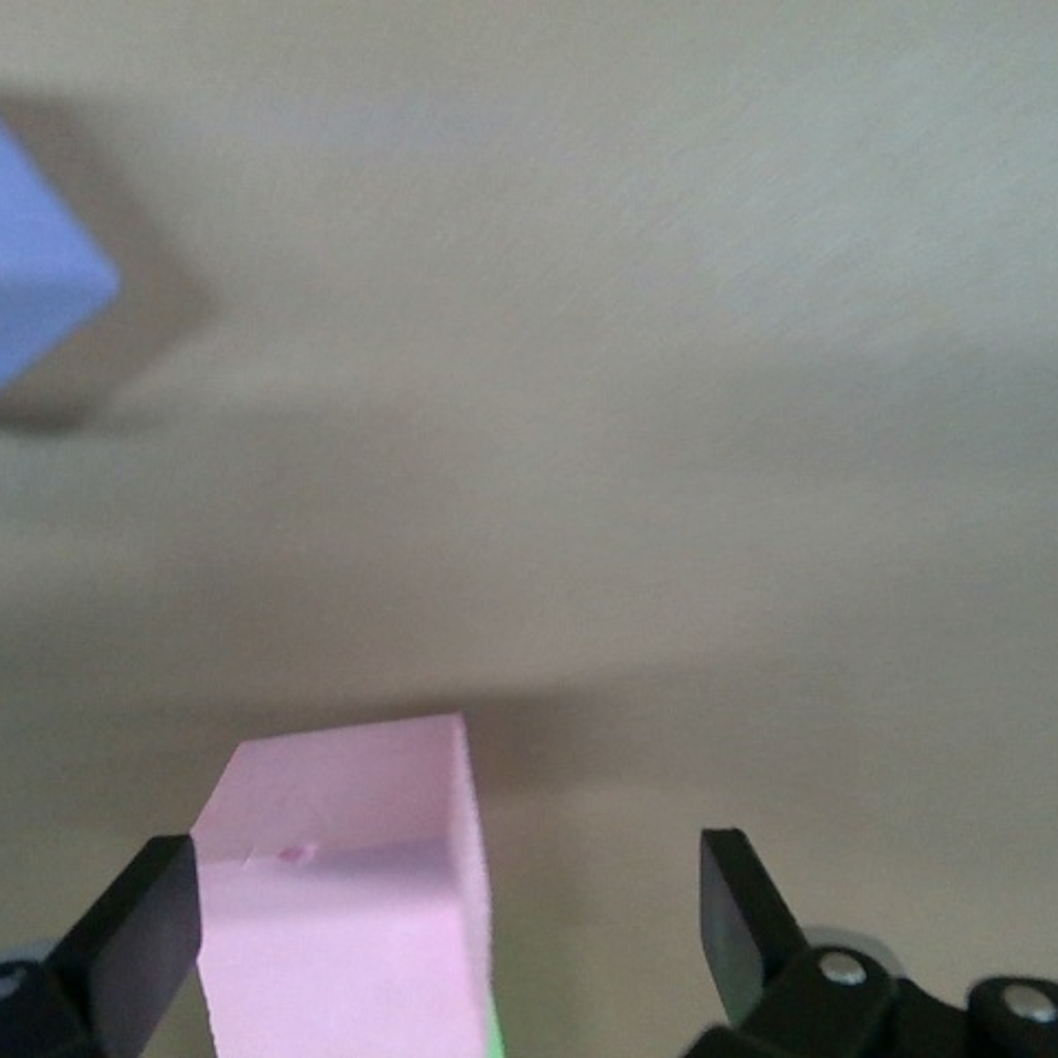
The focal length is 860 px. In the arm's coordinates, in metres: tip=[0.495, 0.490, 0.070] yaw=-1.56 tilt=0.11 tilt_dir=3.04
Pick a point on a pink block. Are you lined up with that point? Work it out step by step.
Pink block: pixel (351, 904)
Where the gripper would land: (458, 807)
Error right in the image: about -0.020 m
Error up in the image: about -0.012 m
Image right, in the arm's axes = (cos(yaw), sin(yaw)) = (cos(-1.56), sin(-1.56)) = (0.011, -1.000)
Image up, in the arm's axes = (-sin(yaw), cos(yaw)) = (1.000, 0.011)
Move = error right * image right + error up * image up = -0.020 * (0.011, -1.000) + (-0.012) * (1.000, 0.011) = (-0.012, 0.020) m
Goal = tip + move = (0.495, 0.490) + (-0.012, 0.020) = (0.483, 0.510) m
Length of the move = sqrt((-0.012)^2 + 0.020^2) = 0.023 m
Lined up (within 0.02 m)? 0.023 >= 0.02, so no
